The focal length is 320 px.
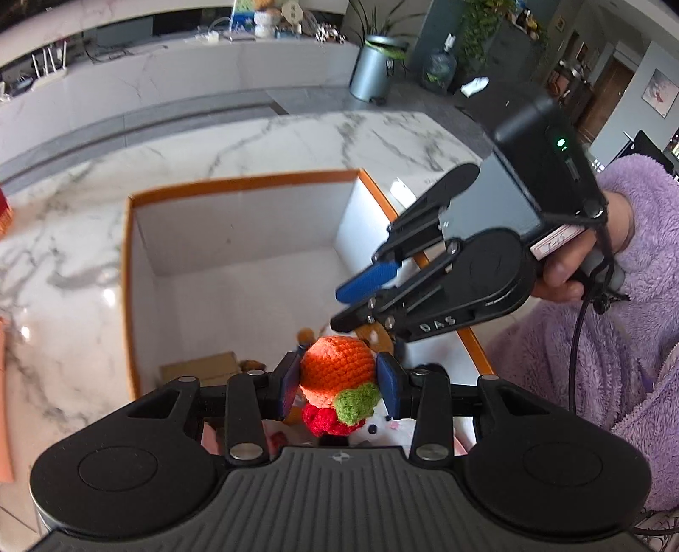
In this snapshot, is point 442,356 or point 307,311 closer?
point 442,356

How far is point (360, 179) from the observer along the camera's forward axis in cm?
29.3

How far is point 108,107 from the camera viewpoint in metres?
1.06

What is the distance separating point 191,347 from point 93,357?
0.10 metres

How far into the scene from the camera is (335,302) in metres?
0.32

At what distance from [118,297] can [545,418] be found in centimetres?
34.2

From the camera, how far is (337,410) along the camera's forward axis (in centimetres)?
12.3

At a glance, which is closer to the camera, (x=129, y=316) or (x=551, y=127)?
(x=551, y=127)

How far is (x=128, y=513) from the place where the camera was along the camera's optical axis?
34 millimetres

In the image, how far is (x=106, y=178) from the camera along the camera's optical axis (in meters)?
0.35

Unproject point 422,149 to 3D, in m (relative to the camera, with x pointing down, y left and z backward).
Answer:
(-0.276, -0.170, -0.596)

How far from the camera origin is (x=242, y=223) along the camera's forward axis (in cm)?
28.7

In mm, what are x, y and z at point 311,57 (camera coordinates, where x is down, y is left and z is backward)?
(-1347, 170, -1542)

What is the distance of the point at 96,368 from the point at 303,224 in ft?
0.83

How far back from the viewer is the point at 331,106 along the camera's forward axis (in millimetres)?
1587

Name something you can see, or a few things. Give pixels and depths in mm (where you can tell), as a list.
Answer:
- orange crocheted ball (335, 369): 126 mm
- marble table (254, 144): 466 mm
- purple sleeve (615, 339)

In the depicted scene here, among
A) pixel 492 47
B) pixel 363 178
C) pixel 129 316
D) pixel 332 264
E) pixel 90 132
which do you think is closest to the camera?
pixel 129 316

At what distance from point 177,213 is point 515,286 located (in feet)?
0.85
